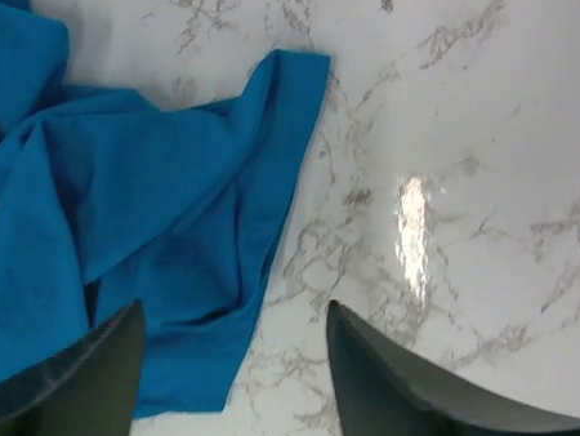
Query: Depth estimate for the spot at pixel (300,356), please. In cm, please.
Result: Approximately 25.5 centimeters.
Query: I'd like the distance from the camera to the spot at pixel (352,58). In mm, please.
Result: I'd say 229 millimeters.
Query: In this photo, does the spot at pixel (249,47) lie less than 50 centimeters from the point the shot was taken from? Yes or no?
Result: yes
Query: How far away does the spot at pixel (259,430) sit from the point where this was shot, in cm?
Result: It's roughly 26.5 centimeters from the lens.
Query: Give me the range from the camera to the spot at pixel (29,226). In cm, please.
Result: 19.6 centimeters, roughly.
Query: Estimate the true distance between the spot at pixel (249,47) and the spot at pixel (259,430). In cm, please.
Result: ~19.5 centimeters
